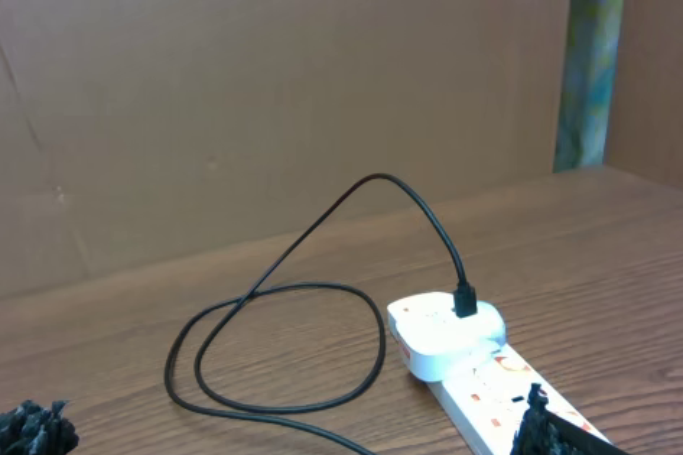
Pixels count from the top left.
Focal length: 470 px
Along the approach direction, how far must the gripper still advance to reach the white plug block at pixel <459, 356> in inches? 7.1 in
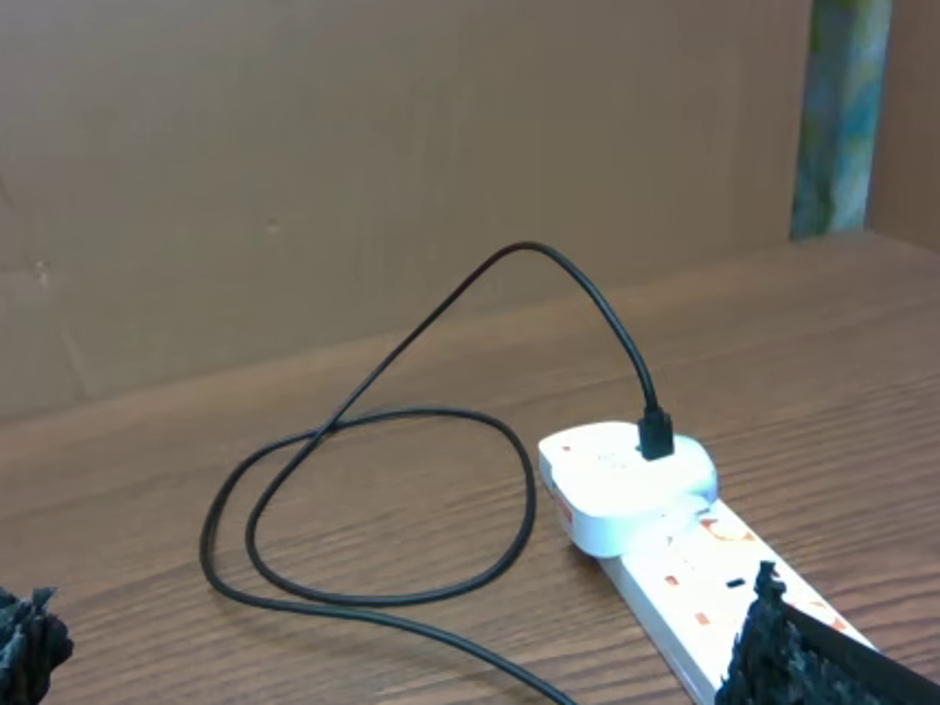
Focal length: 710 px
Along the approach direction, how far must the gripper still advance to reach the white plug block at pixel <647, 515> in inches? 7.2 in
